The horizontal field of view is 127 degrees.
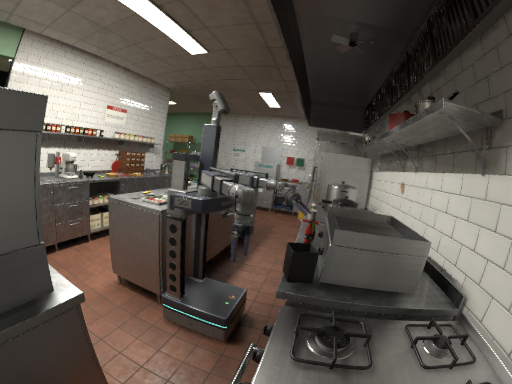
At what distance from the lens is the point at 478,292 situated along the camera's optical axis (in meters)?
0.500

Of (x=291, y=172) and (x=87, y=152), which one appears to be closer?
(x=87, y=152)

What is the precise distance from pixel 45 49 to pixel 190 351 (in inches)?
154.04

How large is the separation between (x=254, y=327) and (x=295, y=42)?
223.6cm

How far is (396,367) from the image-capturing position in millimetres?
390

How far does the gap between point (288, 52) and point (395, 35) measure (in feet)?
2.952

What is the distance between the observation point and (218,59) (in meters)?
3.110

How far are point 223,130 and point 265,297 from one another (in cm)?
609.6

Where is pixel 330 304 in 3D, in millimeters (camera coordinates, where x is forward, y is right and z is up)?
(710, 259, -391)

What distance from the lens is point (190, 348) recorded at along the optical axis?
1.342 metres

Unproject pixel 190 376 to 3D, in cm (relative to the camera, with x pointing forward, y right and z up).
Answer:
(108.4, -41.1, -115.7)

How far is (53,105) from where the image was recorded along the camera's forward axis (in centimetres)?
220.2

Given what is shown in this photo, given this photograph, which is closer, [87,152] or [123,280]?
[123,280]

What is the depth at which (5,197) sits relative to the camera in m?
0.317

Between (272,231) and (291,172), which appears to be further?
(291,172)

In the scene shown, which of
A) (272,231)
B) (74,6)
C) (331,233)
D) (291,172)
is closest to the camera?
(331,233)

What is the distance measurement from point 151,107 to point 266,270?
12.872 ft

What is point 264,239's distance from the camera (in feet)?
13.353

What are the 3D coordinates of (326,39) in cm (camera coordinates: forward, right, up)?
(155.7, 58.2, 125.8)

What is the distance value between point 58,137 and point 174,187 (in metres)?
2.624

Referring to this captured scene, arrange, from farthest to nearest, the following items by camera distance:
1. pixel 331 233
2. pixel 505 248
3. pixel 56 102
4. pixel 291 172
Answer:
pixel 291 172, pixel 56 102, pixel 331 233, pixel 505 248

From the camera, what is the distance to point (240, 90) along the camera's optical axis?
466.7 cm

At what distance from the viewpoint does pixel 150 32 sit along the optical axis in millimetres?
2212
